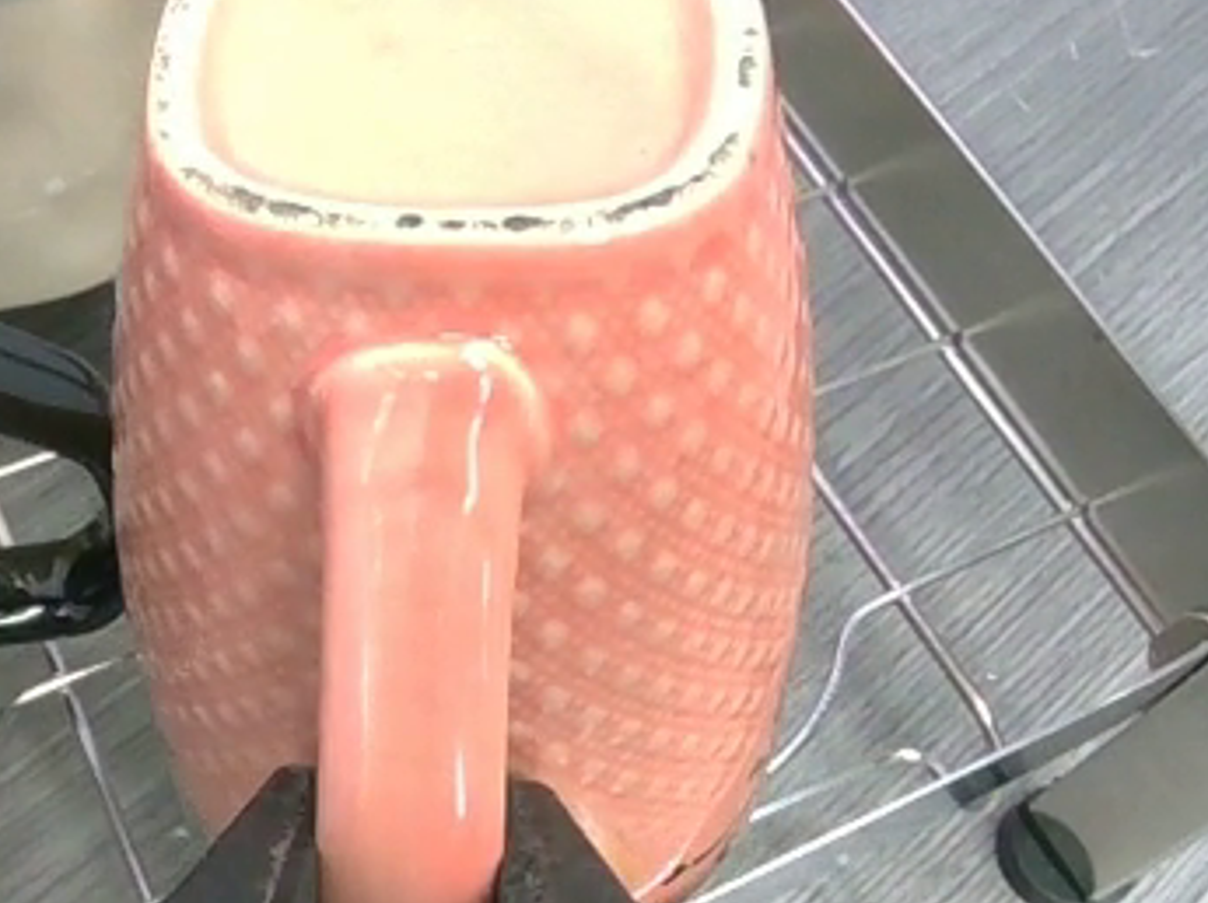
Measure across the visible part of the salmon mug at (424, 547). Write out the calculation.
Real span ≈ 6.7 cm
Edge pixels: (124, 547), (807, 547)
Span in the image = 807 - 124 = 683 px
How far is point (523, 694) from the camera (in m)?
0.137
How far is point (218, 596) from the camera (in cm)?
13.8
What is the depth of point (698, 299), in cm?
12.0
